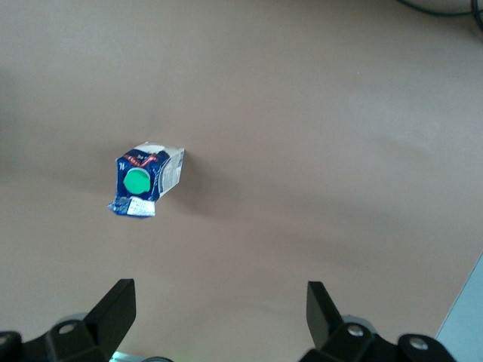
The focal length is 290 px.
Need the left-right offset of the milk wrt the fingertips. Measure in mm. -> left by 117
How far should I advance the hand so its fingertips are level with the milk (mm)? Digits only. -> 224
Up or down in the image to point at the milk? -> up
